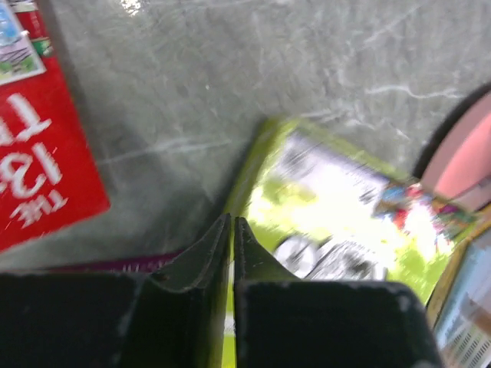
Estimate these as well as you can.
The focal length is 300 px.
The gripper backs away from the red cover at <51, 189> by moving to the right.
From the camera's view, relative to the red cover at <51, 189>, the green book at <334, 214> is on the right.
